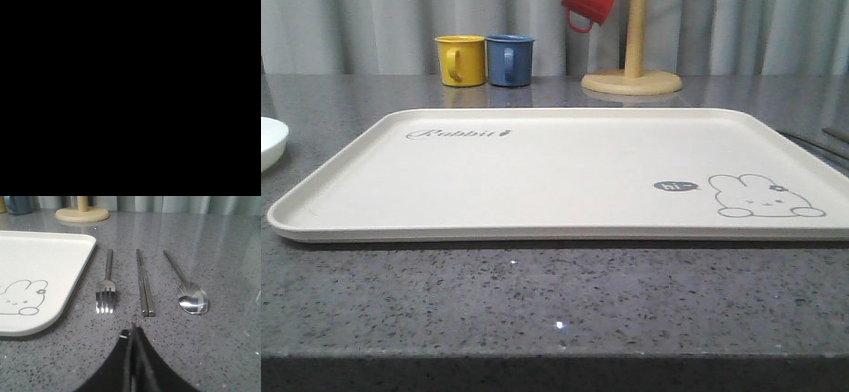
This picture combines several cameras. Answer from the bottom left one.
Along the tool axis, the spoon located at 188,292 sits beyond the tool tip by fourteen centimetres.
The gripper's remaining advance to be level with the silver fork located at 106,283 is thirteen centimetres.
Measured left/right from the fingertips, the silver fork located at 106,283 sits three centimetres to the left.
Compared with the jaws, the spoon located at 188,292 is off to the right.
